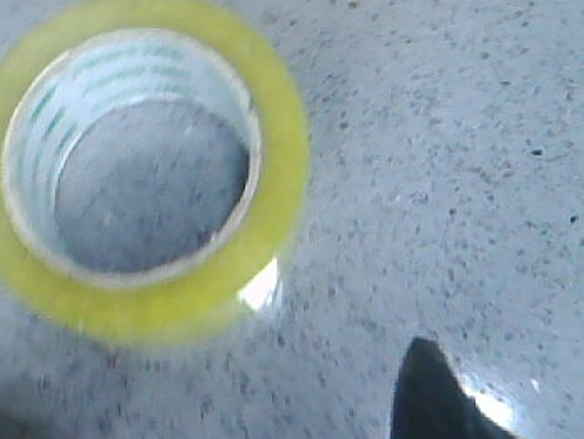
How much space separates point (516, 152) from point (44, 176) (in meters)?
0.167

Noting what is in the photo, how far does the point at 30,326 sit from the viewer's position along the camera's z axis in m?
0.287

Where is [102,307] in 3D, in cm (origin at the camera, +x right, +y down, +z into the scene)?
(-5.7, 2.6, 24.0)

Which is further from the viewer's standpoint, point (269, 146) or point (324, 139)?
point (324, 139)

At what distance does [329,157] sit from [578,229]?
87mm

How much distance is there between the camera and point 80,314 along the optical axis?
239 mm

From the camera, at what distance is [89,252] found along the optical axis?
0.964ft

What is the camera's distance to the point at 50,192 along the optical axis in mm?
294

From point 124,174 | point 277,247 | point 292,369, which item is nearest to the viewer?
point 277,247

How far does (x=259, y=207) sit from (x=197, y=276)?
0.028m

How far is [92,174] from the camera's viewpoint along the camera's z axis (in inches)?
11.88

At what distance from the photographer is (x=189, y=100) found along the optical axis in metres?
0.308

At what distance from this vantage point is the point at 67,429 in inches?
10.89

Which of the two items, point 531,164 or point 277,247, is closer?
point 277,247

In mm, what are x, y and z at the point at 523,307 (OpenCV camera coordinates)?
(77, 30, 286)

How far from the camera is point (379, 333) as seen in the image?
284 mm

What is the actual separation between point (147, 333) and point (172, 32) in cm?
9.7

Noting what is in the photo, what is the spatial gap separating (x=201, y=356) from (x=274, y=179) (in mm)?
74

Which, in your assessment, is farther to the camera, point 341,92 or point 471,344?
point 341,92

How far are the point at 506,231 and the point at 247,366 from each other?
0.330 ft

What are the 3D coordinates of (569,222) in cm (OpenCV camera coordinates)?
(9.4, 0.1, 29.3)

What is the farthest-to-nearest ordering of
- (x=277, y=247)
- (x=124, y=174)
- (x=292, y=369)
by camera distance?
(x=124, y=174) → (x=292, y=369) → (x=277, y=247)

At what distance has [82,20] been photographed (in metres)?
0.266
